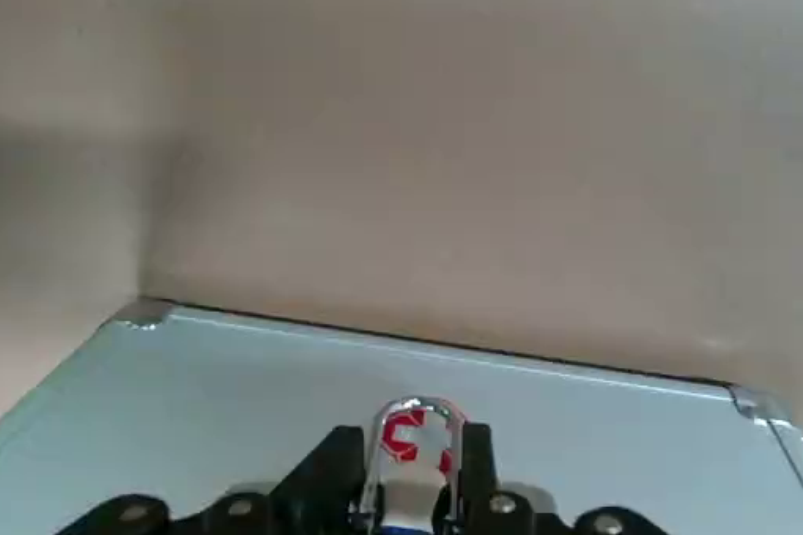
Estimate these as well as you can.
**Question:** If the kit at pixel (x=614, y=422) and the small white round badge at pixel (x=411, y=435) swapped places, which one would move leftward in the picture, the small white round badge at pixel (x=411, y=435) or the kit at pixel (x=614, y=422)?
[a] the kit
[b] the small white round badge
**Answer:** a

**Question:** With the camera looking straight north, which compass direction, east or west, leads from the kit at pixel (x=614, y=422) toward the small white round badge at pixel (x=411, y=435)?
[a] west
[b] east
**Answer:** a

